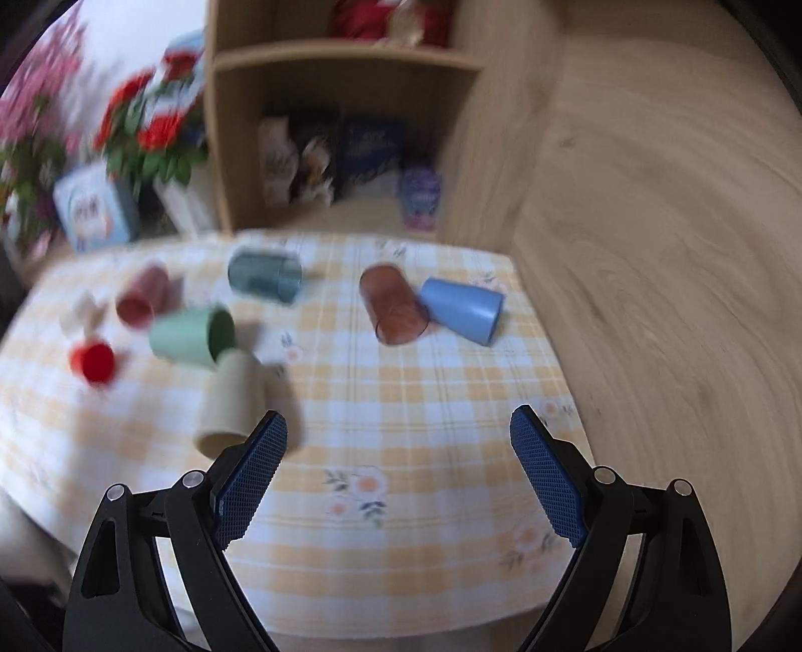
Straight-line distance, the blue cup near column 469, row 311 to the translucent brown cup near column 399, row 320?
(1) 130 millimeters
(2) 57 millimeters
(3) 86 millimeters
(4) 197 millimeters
3
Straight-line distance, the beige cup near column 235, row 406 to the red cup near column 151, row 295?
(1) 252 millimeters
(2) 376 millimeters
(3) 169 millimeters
1
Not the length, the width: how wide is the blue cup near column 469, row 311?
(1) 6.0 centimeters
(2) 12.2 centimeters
1
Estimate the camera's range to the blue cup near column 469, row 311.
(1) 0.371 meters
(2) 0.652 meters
1
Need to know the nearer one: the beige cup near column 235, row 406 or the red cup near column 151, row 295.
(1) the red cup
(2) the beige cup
2
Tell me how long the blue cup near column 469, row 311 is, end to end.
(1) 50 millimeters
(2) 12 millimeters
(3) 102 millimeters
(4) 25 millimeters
3
